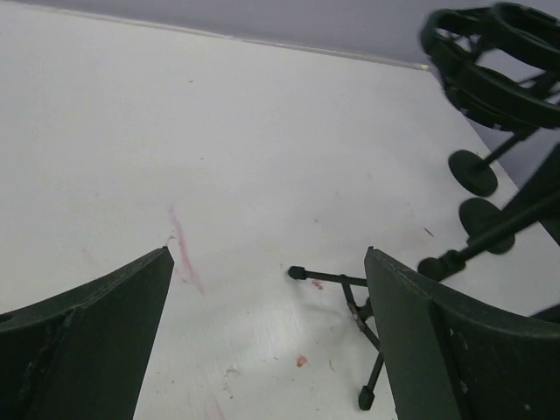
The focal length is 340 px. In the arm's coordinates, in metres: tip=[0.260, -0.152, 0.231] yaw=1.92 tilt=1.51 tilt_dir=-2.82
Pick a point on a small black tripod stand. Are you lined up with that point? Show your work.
Small black tripod stand: pixel (298, 273)
Where the gripper would land if it went straight down: (192, 365)
Gap right in the picture ≈ 0.103 m
Gap up in the picture ≈ 0.104 m
Picture right, in the arm's axes = (cos(yaw), sin(yaw)) = (cos(1.92), sin(1.92)) = (-0.342, 0.940)
Picture up, in the arm's axes = (-sin(yaw), cos(yaw)) = (-0.940, -0.342)
Move = gap right × picture right + gap up × picture up = 0.103 × (-0.342, 0.940) + 0.104 × (-0.940, -0.342) = (-0.133, 0.061) m
Goal = tip + move = (0.260, -0.152) + (-0.133, 0.061) = (0.127, -0.091) m
Distance to move = √((-0.133)² + 0.061²) = 0.146 m
Lined up (within 0.02 m)? 0.146 ≥ 0.02, so no
